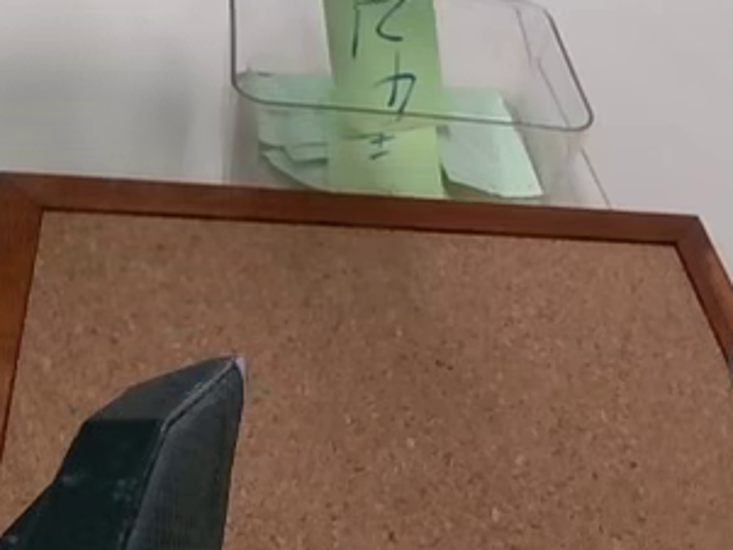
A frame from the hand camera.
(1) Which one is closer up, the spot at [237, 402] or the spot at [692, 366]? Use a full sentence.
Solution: Comparing how far the spot at [237, 402] and the spot at [692, 366] are from the camera, the nearer is the spot at [237, 402].
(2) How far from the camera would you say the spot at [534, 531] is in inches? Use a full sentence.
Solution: The distance from the camera to the spot at [534, 531] is 11.5 inches.
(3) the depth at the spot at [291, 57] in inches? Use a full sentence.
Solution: The spot at [291, 57] sits 17.9 inches from the camera.
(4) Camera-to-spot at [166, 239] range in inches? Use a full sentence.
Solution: The camera is separated from the spot at [166, 239] by 13.8 inches.
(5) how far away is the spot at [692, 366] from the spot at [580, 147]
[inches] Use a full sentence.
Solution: Taking depth into account, the spot at [580, 147] and the spot at [692, 366] are 5.4 inches apart.
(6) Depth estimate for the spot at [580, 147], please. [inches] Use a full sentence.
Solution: In this image, the depth of the spot at [580, 147] is roughly 17.8 inches.
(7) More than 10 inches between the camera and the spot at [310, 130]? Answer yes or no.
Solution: yes
